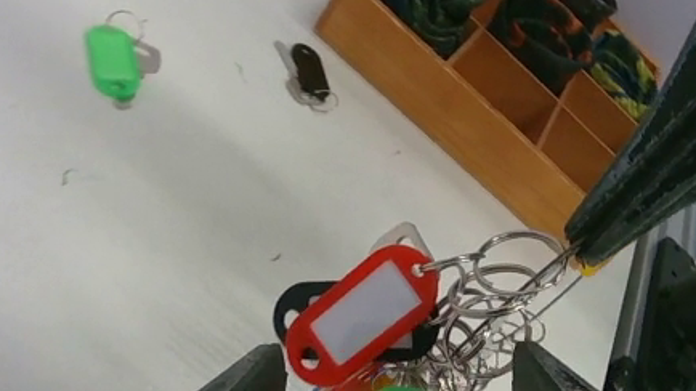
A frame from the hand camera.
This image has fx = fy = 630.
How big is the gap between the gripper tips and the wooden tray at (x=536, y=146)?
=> The fingertips are 0.317 m from the wooden tray at (x=536, y=146).
